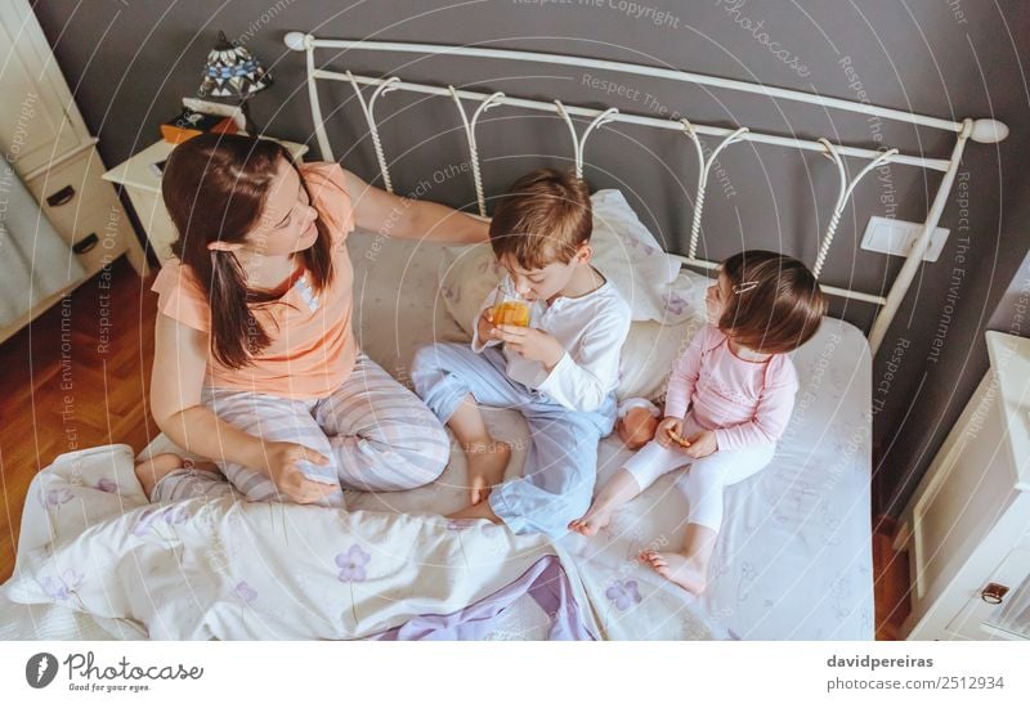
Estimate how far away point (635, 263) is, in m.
1.049
